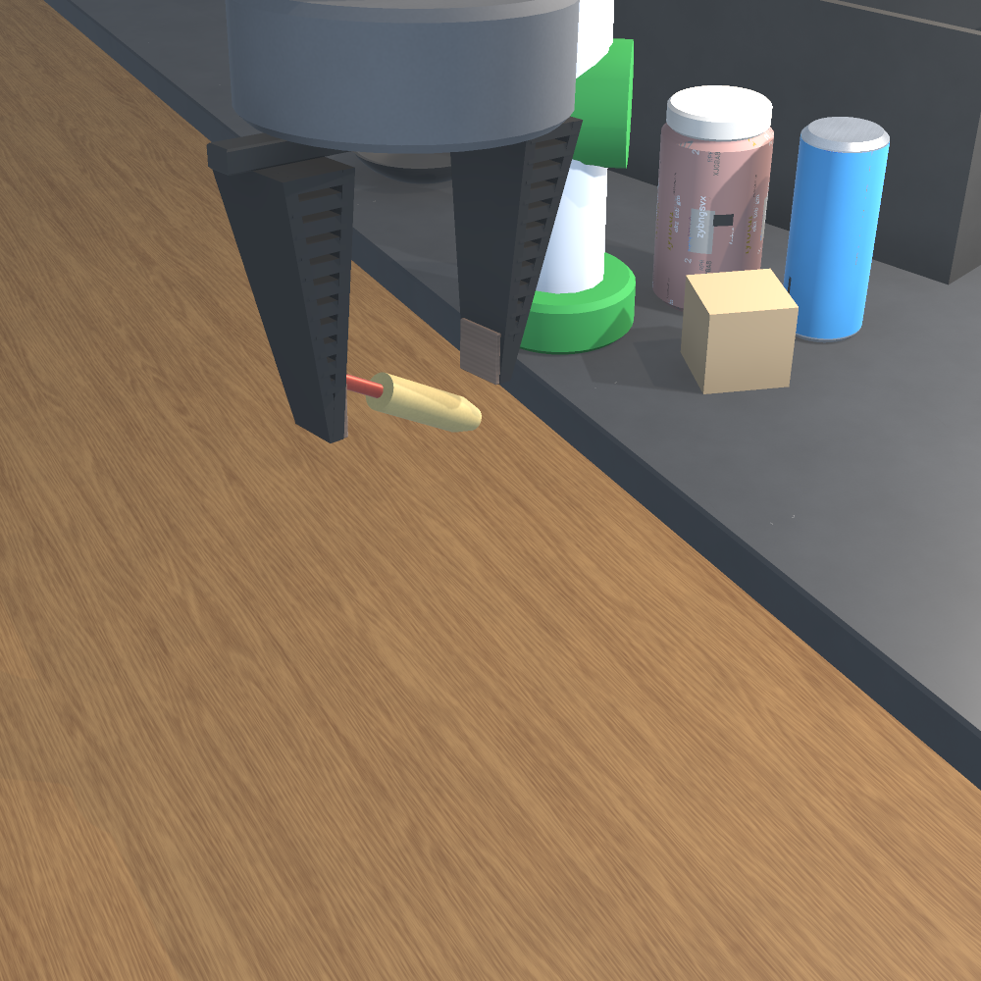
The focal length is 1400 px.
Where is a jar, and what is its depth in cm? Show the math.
Pixel: (711, 185)
Edges: (657, 195), (767, 202)
Size in the image = √((767 - 657)² + (202 - 195)²) = 110 px
True size ≈ 7.0 cm
Depth = focal length × true size / size in the image = 1400 × 7.0 / 110 = 89.1 cm
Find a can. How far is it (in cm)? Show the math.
Pixel: (834, 225)
Edges: (816, 341), (848, 117)
Size in the image = √((848 - 816)² + (341 - 117)²) = 226 px
True size ≈ 14.0 cm
Depth = focal length × true size / size in the image = 1400 × 14.0 / 226 = 86.7 cm
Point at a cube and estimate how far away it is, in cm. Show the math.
Pixel: (738, 331)
Edges: (735, 271), (744, 389)
Size in the image = √((744 - 735)² + (389 - 271)²) = 118 px
True size ≈ 7.5 cm
Depth = focal length × true size / size in the image = 1400 × 7.5 / 118 = 89.0 cm
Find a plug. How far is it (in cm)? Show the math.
Pixel: (416, 402)
Edges: (407, 419), (417, 382)
Size in the image = √((417 - 407)² + (419 - 382)²) = 38 px
True size ≈ 1.0 cm
Depth = focal length × true size / size in the image = 1400 × 1.0 / 38 = 36.8 cm
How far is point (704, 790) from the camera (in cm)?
142.3
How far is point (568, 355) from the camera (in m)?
0.899
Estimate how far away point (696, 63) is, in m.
1.052
